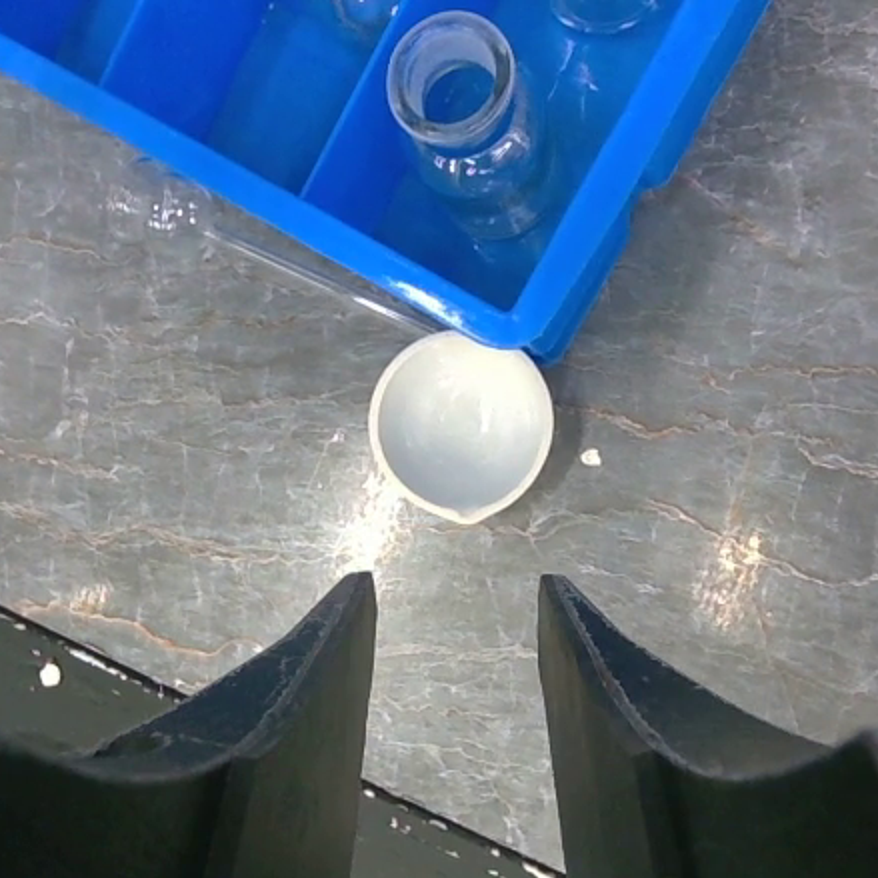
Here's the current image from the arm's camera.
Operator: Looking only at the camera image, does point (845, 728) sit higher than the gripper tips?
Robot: no
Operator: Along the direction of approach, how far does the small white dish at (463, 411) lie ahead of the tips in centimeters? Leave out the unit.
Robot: 11.8
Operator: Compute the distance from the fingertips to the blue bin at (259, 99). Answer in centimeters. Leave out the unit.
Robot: 24.2
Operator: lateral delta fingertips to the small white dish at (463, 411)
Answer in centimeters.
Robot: right 0.2
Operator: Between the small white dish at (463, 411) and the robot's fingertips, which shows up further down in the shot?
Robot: the robot's fingertips
